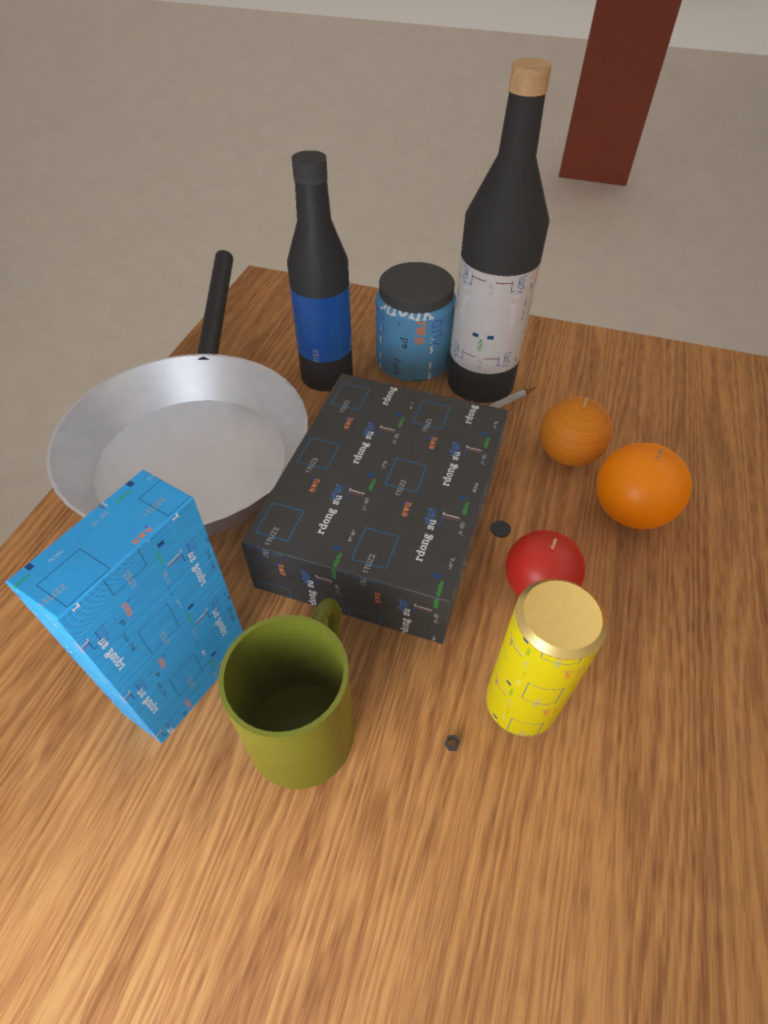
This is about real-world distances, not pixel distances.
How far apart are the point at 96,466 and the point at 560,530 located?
1.488 ft

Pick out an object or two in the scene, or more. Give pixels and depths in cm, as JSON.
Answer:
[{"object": "coin", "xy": [500, 529], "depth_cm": 55.3}, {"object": "box", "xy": [379, 506], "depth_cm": 48.6}]

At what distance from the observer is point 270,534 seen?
468mm

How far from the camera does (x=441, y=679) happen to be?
46.4cm

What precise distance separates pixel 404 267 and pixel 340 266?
3.96 inches

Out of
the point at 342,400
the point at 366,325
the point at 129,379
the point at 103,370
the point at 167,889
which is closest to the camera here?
the point at 167,889

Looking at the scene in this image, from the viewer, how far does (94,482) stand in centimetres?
58.4

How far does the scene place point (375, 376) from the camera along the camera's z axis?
695mm

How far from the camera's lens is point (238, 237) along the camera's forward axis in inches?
85.01

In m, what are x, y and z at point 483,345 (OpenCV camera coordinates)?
(0.101, -0.168, 0.610)

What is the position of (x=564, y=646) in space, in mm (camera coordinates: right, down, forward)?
(100, 75, 335)

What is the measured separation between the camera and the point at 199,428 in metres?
0.633

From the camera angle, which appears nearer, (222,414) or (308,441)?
(308,441)

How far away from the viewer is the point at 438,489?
0.498 metres

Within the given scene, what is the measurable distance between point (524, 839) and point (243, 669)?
0.704 ft

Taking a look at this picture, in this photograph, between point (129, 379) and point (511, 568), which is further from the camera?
point (129, 379)

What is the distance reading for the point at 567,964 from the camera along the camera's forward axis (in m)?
0.353

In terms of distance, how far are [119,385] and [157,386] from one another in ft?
0.124
